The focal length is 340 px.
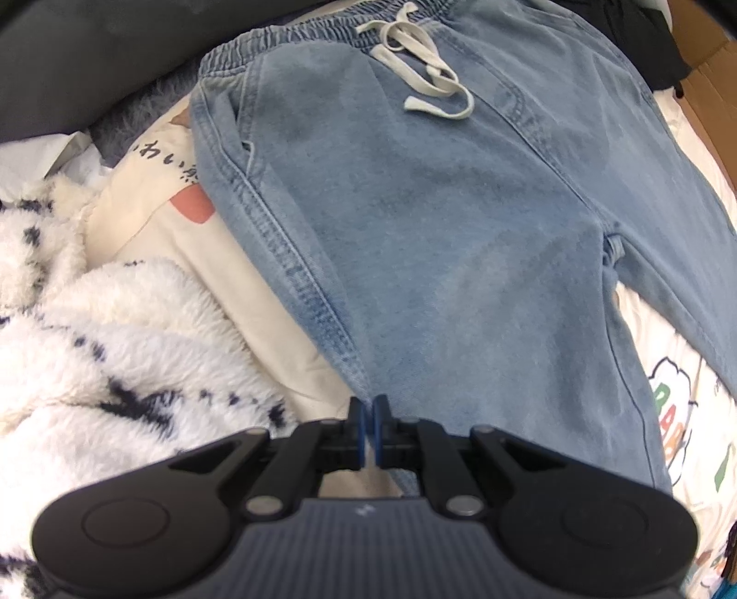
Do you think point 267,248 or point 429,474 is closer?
point 429,474

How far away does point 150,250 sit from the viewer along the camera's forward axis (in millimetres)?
204

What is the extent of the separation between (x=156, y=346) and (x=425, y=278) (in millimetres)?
164

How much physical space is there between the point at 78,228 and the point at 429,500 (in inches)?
11.49

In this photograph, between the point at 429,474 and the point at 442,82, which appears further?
the point at 442,82

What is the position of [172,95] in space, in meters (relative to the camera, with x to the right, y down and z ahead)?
(-0.183, -0.211, 0.235)

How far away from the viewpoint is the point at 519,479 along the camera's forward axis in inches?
2.49

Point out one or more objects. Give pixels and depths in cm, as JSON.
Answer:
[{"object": "jeans", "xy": [437, 221], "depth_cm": 22.7}]

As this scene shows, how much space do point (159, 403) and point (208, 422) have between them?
1.00 inches

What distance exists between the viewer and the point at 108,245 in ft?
0.655

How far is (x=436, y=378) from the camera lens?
8.31 inches

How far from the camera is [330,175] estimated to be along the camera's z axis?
8.66 inches

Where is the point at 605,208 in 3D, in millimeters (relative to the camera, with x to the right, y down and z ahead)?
(208, -97, 236)

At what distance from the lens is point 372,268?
22.0 centimetres

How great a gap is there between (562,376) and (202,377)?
0.235m

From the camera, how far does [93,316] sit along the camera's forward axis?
0.141 meters

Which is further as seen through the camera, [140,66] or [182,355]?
[140,66]

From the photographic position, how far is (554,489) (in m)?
0.058
